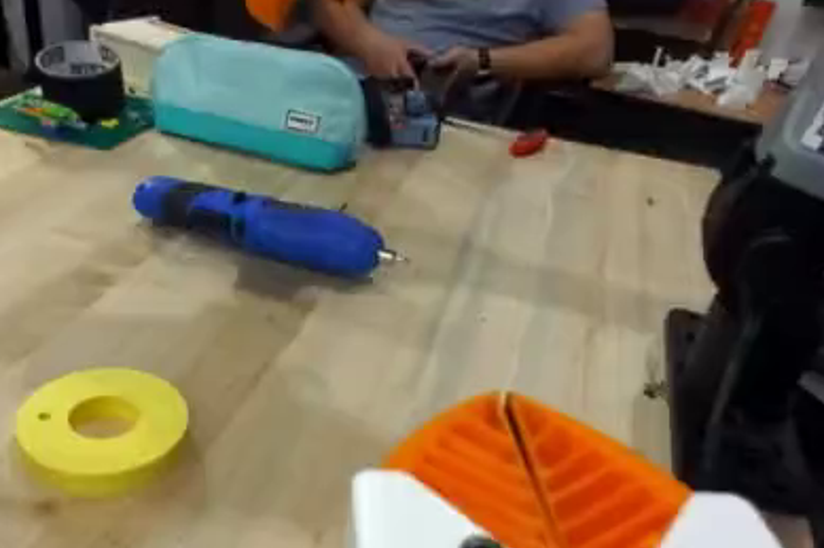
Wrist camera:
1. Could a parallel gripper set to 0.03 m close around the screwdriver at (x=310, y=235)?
No.
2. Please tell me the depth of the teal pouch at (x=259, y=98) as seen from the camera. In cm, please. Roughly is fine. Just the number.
76
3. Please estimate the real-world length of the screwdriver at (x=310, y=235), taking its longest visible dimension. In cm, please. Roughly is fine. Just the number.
22
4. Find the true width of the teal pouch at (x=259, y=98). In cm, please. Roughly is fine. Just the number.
10
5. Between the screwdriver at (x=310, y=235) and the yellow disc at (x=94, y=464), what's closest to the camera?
yellow disc
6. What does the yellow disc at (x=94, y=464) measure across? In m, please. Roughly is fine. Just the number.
0.08
